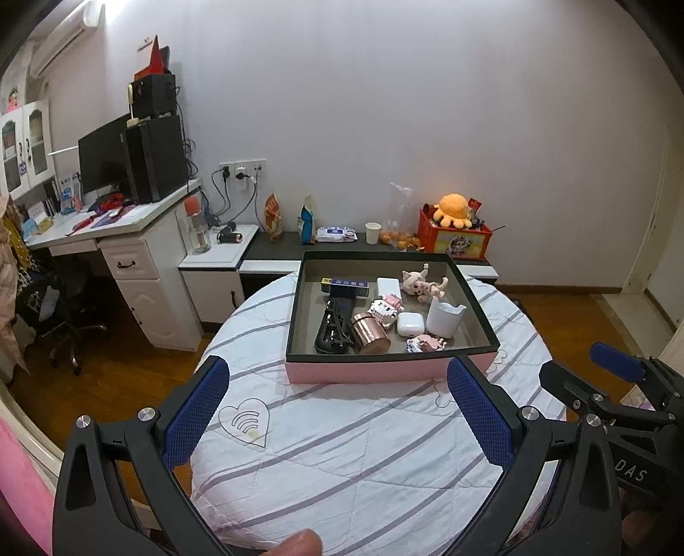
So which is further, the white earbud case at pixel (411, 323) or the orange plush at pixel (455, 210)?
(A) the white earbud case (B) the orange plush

B

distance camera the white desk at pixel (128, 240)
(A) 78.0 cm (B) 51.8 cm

A

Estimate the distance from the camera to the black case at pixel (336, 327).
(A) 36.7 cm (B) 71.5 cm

A

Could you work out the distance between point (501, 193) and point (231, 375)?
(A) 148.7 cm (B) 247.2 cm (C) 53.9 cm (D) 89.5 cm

A

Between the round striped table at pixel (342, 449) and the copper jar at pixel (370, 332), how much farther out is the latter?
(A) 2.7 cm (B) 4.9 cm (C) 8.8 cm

C

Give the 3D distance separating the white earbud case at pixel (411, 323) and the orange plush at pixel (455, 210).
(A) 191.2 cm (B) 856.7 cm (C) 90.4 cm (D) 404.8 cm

C

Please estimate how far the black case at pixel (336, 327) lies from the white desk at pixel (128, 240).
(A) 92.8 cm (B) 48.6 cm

A

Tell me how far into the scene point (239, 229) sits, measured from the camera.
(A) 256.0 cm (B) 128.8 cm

B

